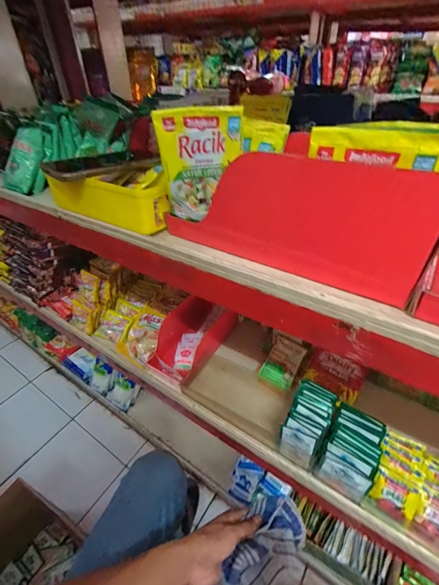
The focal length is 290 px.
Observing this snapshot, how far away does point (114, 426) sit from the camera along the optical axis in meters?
1.109

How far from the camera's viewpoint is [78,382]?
115.3 cm

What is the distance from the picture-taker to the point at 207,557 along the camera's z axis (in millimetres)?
408

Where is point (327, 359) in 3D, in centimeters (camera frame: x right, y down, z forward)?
(25.2, 15.6, 67.7)

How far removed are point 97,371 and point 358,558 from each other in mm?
960

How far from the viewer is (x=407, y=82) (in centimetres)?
139.2

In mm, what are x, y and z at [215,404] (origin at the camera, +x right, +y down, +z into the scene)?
(-9, 240, 620)

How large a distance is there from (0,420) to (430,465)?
1379mm

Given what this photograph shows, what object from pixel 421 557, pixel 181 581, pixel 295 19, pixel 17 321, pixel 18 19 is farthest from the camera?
pixel 295 19

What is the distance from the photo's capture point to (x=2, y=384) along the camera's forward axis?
4.455 ft

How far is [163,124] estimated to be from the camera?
318mm

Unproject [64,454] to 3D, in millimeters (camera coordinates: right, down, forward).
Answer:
(-564, 591, 1054)

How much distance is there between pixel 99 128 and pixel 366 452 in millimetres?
819

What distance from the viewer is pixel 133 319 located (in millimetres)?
795

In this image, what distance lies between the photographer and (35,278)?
85.9 cm

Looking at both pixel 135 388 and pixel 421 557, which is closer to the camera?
pixel 421 557

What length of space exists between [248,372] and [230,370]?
0.144 feet

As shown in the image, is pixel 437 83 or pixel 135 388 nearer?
pixel 135 388

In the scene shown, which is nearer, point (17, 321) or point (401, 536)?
point (401, 536)

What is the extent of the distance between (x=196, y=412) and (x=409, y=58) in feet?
5.909

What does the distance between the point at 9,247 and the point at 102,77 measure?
0.589 meters

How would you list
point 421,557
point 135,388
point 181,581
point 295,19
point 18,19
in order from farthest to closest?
point 295,19 → point 135,388 → point 18,19 → point 421,557 → point 181,581

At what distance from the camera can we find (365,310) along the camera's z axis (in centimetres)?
27.5
